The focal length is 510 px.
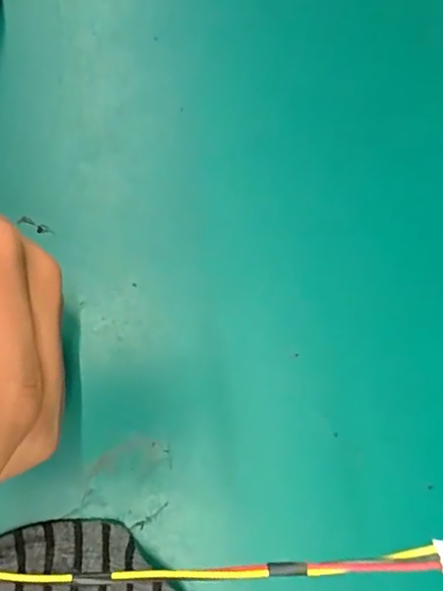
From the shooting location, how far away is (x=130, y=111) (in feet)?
1.49

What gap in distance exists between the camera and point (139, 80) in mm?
433

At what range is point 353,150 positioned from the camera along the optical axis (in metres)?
0.39

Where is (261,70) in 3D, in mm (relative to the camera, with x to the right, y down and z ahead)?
(23, -168, 383)

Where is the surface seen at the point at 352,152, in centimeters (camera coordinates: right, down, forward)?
(8.8, -10.5, 38.7)

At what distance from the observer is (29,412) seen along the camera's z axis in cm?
11.9

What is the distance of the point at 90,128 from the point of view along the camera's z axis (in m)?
0.48

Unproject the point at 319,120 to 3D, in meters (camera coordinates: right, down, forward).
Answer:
(0.063, -0.126, 0.377)

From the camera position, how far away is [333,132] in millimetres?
381

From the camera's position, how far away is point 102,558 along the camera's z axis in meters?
0.19

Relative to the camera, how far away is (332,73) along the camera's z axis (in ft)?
1.13

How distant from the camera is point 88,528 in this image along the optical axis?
0.19m
